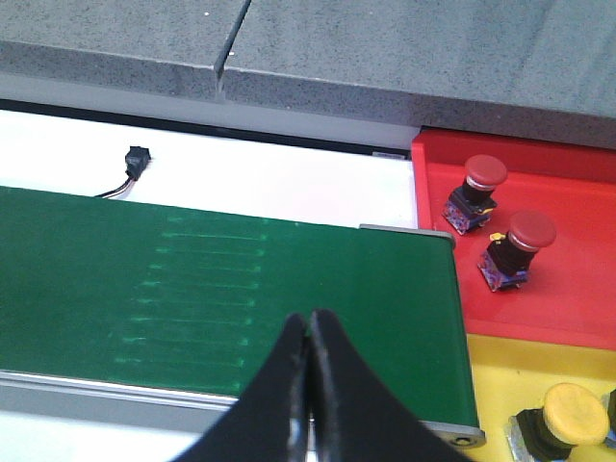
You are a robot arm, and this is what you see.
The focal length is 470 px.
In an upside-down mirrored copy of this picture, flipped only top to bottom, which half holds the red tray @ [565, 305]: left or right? right
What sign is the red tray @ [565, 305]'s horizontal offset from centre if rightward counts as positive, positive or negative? positive
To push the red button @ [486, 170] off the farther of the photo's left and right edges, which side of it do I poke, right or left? right
